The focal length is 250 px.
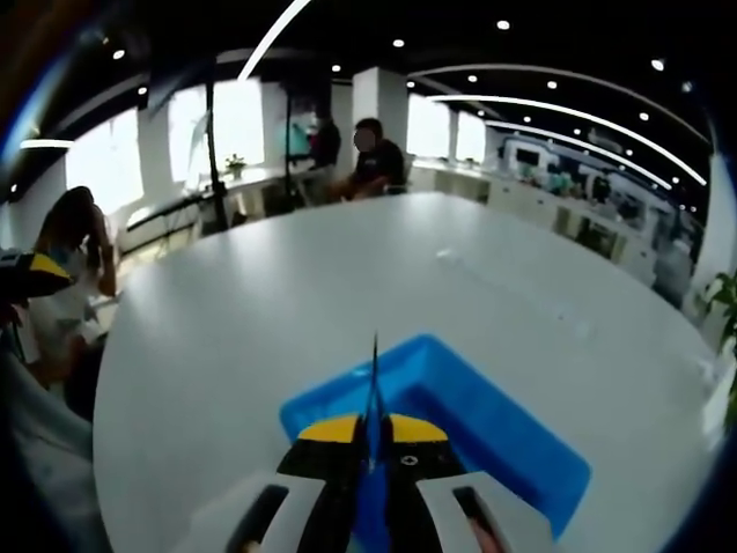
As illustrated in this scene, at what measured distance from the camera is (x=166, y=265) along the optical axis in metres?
0.421

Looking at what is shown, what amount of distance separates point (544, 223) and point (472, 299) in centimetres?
217.0

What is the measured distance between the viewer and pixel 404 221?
2.009 ft

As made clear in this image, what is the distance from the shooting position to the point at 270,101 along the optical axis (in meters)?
2.907

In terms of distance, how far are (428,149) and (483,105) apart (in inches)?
67.49

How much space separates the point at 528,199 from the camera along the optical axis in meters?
1.888

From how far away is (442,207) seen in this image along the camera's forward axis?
78.3cm

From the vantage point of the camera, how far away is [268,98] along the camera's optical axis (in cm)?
287.5

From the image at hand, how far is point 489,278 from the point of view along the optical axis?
0.375 meters

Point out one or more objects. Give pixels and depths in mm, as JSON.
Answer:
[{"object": "container", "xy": [496, 443], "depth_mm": 131}]

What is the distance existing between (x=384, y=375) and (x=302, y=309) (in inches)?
6.38

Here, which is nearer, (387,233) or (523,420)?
(523,420)

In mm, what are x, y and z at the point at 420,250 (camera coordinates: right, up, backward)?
(98, 50, -458)

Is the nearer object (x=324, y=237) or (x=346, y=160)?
(x=324, y=237)

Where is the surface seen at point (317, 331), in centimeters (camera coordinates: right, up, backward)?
(-5.7, -6.1, -26.5)

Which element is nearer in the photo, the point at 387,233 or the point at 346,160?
the point at 387,233

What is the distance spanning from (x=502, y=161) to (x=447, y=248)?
16.591 feet

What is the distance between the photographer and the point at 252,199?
2.450 meters
